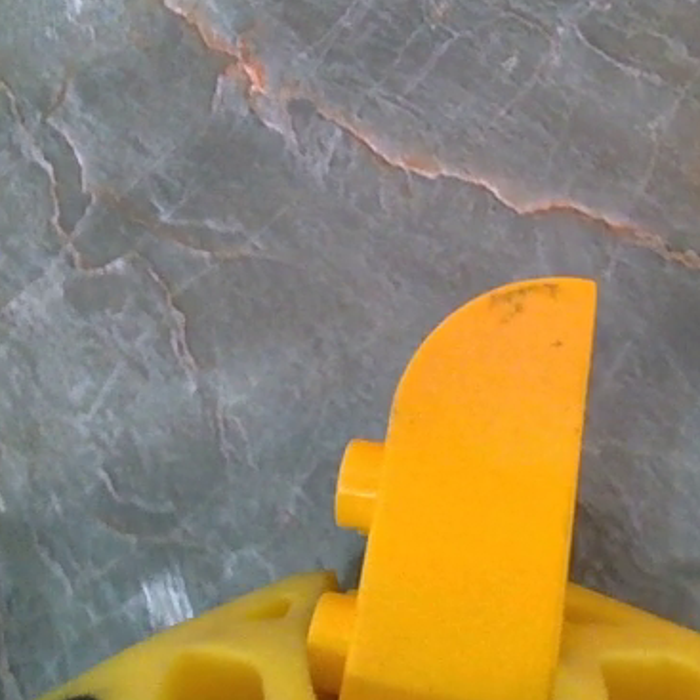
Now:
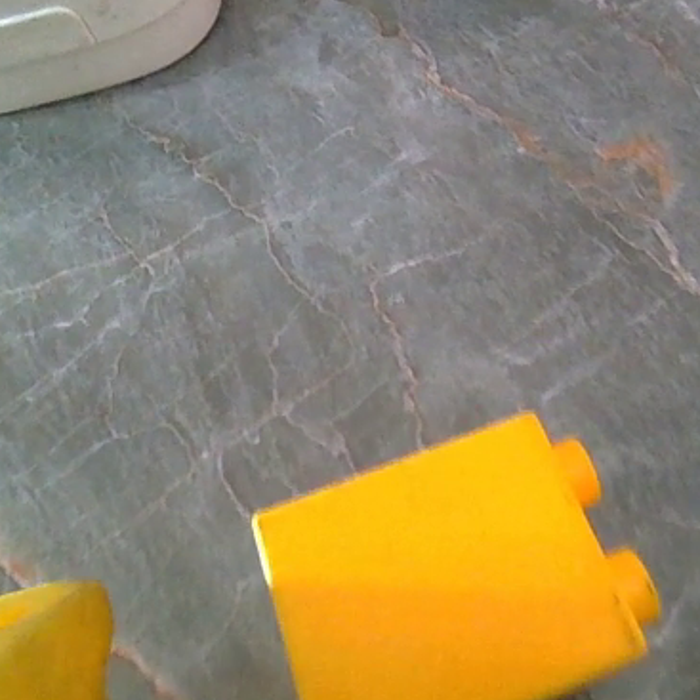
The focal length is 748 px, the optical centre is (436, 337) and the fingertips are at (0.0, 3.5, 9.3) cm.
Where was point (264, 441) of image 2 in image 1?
[616, 5]
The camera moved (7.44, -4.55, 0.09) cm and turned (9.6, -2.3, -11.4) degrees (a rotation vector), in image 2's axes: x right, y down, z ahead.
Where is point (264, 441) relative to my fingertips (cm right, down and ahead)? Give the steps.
In image 1: (616, 5)
Lens distortion: small
Corrected for the turn = (616, 5) rotated by (-9.6, 2.3, 11.4) degrees = (685, 184)
Disparity in x = 685 - 264 = 421 px
Pixels from centre = 685 - 436 = 249 px
Depth = (focal length × move right - pixels from centre × move ahead) / disparity = (748 × 7.44 - 249 × 0.09) / 421 = (5565.12 - 22.41) / 421 = 5542.71 / 421 = 13.2 cm
Right of the camera = (x - centre x) × depth / focal length = (264 - 436) × 13.2 / 748 = -3.0 cm
Down from the camera = (y - centre y) × depth / focal length = (441 - 337) × 13.2 / 748 = 1.8 cm
From the fingertips = (right, down, depth) - fingertips = (-3.0, 1.8, 13.2) - (0.0, 3.5, 9.3) = (-3.0, -1.7, 3.9) cm
Would closing now pinch that exact spot? no
